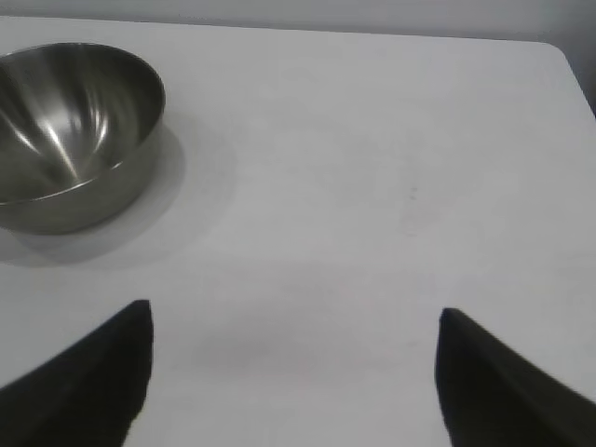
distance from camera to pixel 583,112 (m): 0.505
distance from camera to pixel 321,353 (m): 0.339
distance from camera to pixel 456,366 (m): 0.110
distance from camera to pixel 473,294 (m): 0.368
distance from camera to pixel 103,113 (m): 0.459
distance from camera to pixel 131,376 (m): 0.108
